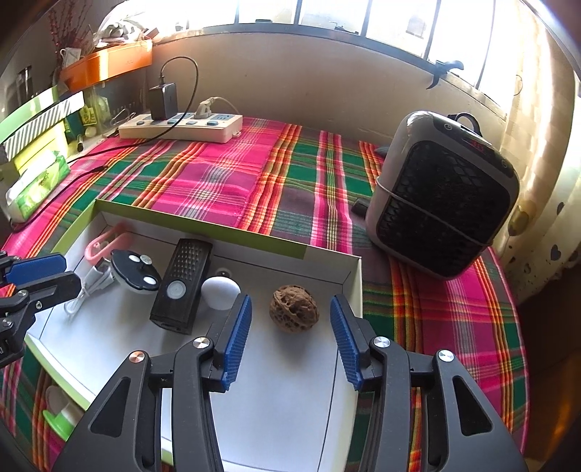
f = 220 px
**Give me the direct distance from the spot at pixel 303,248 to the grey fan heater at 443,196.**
Roughly 0.110 meters.

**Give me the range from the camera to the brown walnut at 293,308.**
Roughly 0.124 meters.

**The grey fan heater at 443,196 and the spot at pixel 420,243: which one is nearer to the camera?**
The grey fan heater at 443,196.

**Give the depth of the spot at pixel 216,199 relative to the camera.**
Roughly 0.215 meters.

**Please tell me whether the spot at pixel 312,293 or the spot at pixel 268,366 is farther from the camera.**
The spot at pixel 312,293.

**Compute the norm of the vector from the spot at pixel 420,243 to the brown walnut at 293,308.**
Roughly 0.118 meters.

